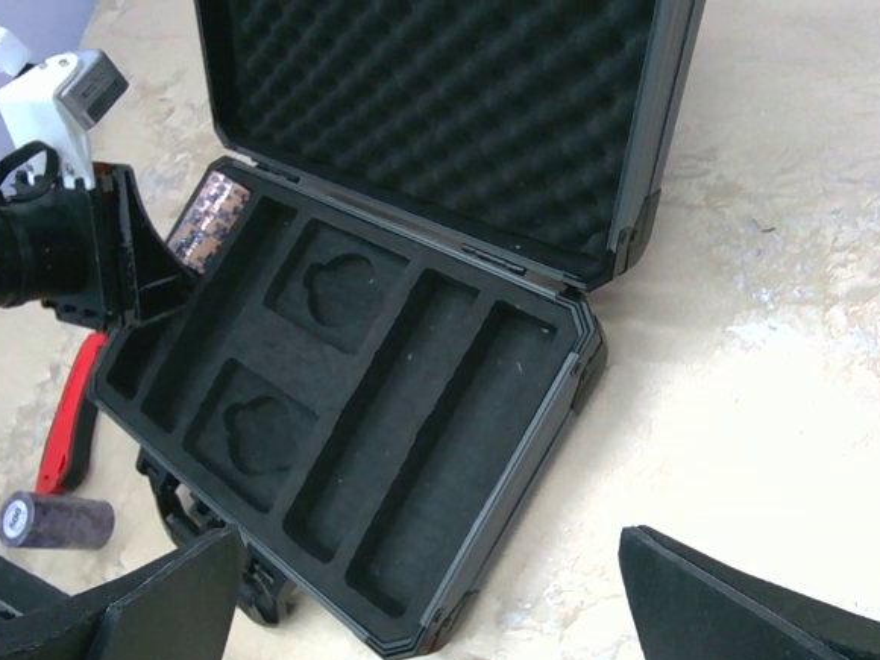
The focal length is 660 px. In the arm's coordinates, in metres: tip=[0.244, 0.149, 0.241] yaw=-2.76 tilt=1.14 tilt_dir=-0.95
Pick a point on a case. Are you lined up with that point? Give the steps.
Case: at (360, 383)
Spot straight below the gripper: (633, 575)
Error right in the image ~ -0.131 m
Error up in the image ~ 0.108 m
Image right, in the arm's axes = (cos(yaw), sin(yaw)) = (cos(-2.76), sin(-2.76)) = (-0.928, -0.372)
Image up, in the arm's axes = (-sin(yaw), cos(yaw)) = (0.372, -0.928)
Move = error right * image right + error up * image up = -0.131 * (-0.928, -0.372) + 0.108 * (0.372, -0.928) = (0.162, -0.051) m
Target = tip + move = (0.244, 0.149) + (0.162, -0.051) = (0.406, 0.098) m
Distance to move = sqrt(0.162**2 + (-0.051)**2) = 0.170 m
Lined up (within 0.02 m)? 0.170 >= 0.02, so no
